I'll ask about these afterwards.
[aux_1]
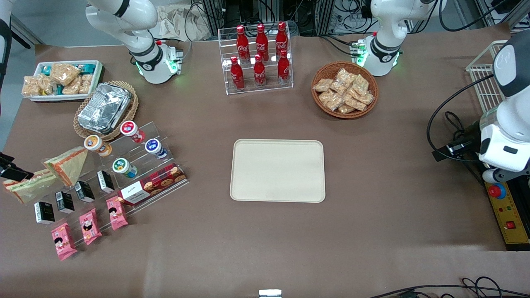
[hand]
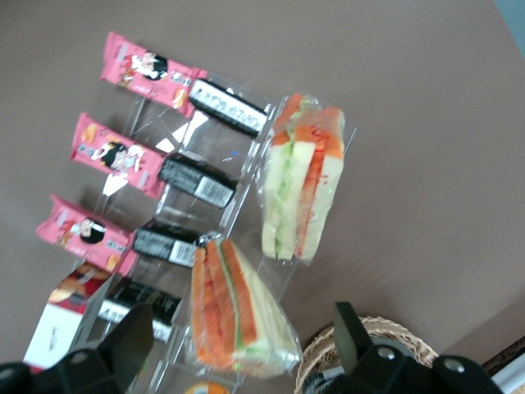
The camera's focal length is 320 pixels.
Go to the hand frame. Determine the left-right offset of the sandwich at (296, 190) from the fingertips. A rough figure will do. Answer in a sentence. The left-right offset of the sandwich at (296, 190) with respect to the end effector is 30 mm to the right.
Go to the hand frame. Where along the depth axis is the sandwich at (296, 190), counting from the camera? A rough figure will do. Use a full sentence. The camera's distance to the sandwich at (296, 190) comes out to 214 mm.
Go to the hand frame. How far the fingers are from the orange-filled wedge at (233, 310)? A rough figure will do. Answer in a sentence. Measured from the fingertips, the orange-filled wedge at (233, 310) is 76 mm away.
